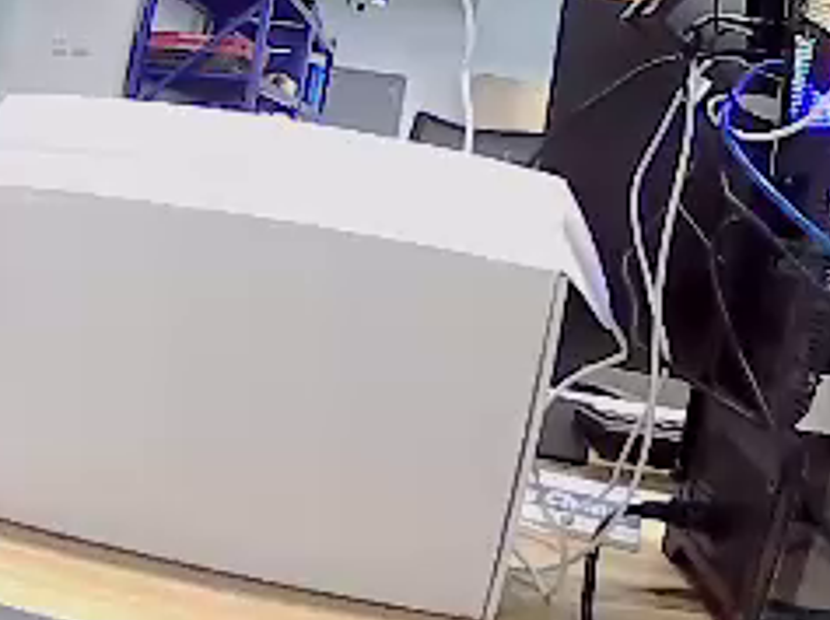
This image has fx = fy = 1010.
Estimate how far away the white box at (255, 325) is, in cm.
55.4
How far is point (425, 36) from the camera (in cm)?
483.7
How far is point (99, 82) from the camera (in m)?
4.359
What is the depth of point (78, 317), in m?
0.510
